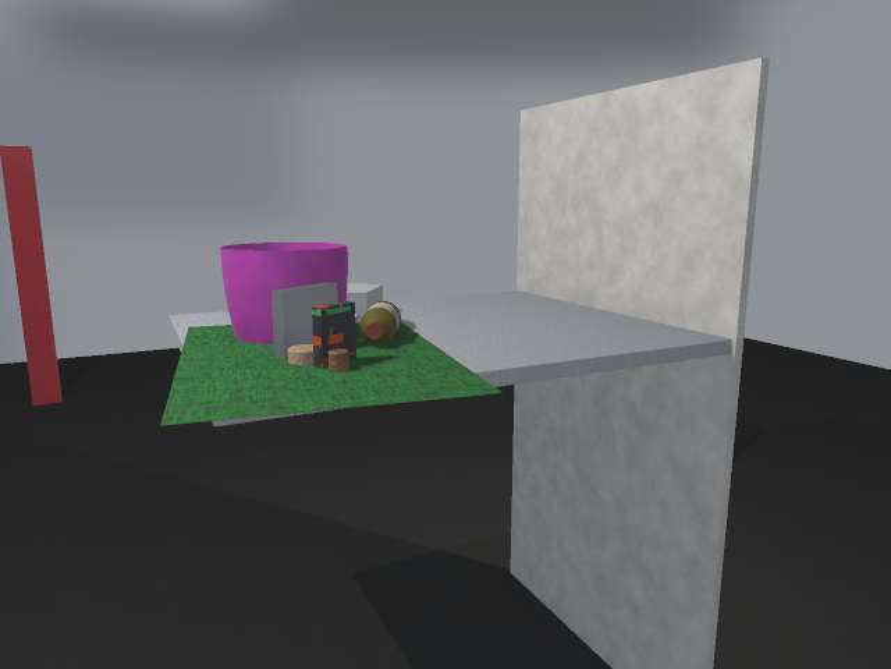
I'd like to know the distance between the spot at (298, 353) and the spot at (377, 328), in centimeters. 16.4
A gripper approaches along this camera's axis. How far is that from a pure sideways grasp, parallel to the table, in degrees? 12
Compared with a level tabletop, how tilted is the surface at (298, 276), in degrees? 88
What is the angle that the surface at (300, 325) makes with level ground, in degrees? 90
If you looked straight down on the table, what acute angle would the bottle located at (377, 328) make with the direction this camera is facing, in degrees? 2
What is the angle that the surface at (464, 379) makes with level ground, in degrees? 0
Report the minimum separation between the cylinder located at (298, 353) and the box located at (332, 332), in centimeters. 0.8
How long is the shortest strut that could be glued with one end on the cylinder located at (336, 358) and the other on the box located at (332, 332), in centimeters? 0.7
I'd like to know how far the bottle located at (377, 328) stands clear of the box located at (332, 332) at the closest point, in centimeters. 6.9
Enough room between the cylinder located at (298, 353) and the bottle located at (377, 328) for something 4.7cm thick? yes
